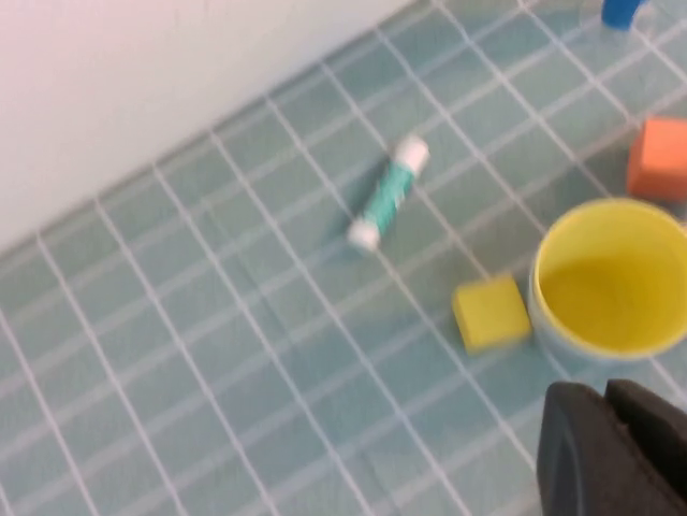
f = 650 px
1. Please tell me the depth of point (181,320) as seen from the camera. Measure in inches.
17.6 inches
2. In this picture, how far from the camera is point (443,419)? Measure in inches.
16.0 inches
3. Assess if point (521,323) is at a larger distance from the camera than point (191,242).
no
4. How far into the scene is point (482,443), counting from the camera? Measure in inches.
15.7 inches
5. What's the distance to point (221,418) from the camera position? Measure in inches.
16.6 inches
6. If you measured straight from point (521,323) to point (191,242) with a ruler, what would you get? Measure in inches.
9.2 inches
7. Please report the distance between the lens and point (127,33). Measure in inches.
15.1 inches
